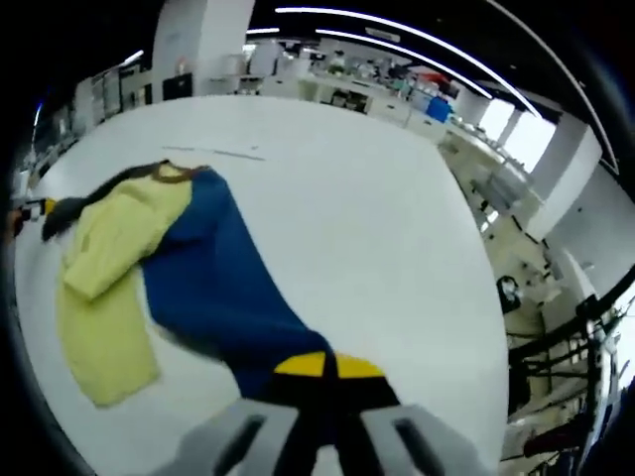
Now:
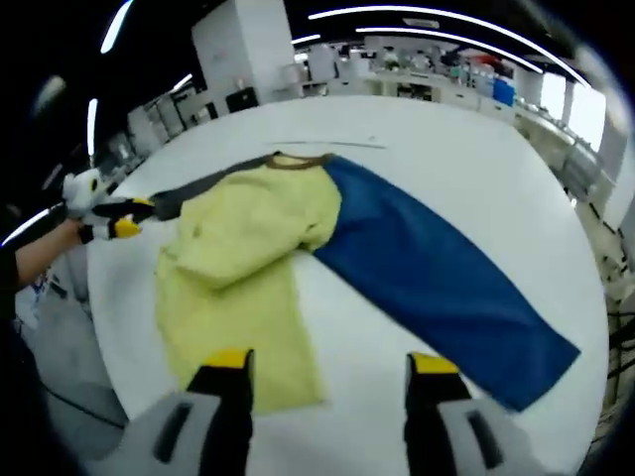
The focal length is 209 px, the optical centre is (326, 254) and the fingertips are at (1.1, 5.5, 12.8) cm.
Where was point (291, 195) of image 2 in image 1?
[154, 211]
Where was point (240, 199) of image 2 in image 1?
[120, 211]
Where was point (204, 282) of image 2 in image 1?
[81, 294]
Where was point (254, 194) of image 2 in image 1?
[131, 207]
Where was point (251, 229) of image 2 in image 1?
[116, 246]
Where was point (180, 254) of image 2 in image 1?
[70, 264]
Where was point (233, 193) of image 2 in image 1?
[117, 204]
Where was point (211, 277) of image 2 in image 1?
[82, 291]
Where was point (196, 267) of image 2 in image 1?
[74, 281]
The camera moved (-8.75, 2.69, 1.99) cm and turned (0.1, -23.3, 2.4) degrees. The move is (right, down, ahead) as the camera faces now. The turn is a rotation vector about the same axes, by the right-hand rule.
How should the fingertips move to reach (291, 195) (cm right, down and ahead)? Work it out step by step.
Same point in image 1: (154, 211)
Lens distortion: too large to triangulate
Estimated depth ~ 25.8 cm
Right of the camera ~ -4.5 cm
Down from the camera ~ -7.5 cm
Offset = (right, down, depth) - fingertips = (-4.5, -7.5, 25.8) - (1.1, 5.5, 12.8) = (-5.6, -13.0, 13.0) cm
Between the fingers? no
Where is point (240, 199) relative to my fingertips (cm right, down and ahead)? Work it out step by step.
Same point in image 1: (120, 211)
Lens distortion: too large to triangulate
Estimated depth ~ 26.6 cm
Right of the camera ~ -11.9 cm
Down from the camera ~ -7.6 cm
Offset = (right, down, depth) - fingertips = (-11.9, -7.6, 26.6) - (1.1, 5.5, 12.8) = (-13.0, -13.1, 13.8) cm
Between the fingers? no
